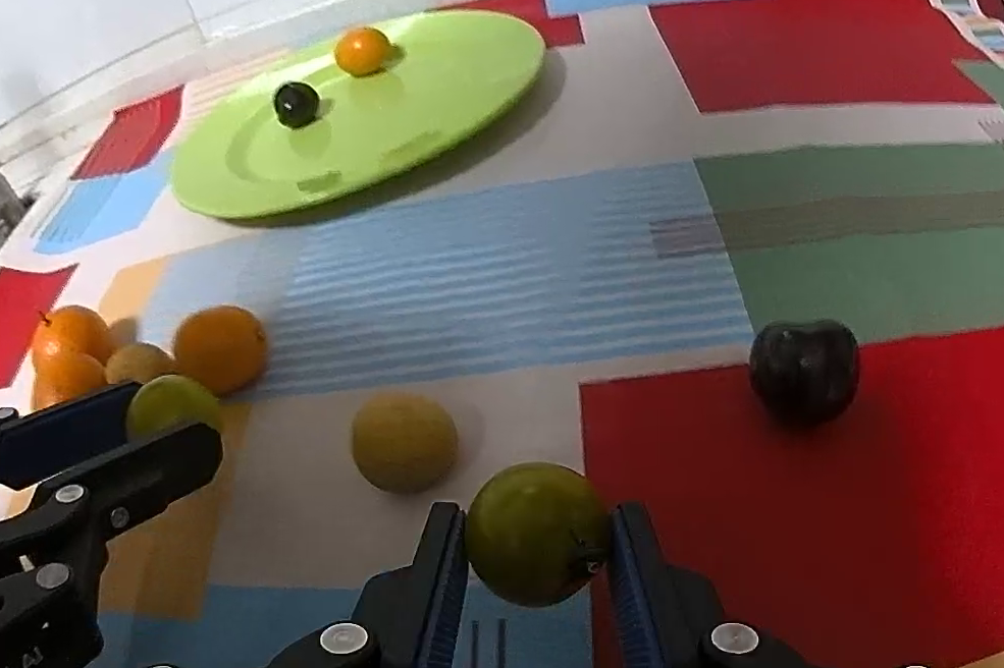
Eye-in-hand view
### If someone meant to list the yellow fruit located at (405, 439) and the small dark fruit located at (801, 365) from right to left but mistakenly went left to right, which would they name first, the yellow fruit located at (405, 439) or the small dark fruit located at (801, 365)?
the yellow fruit

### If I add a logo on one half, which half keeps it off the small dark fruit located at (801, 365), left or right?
left

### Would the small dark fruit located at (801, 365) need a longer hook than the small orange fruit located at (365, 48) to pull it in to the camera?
no

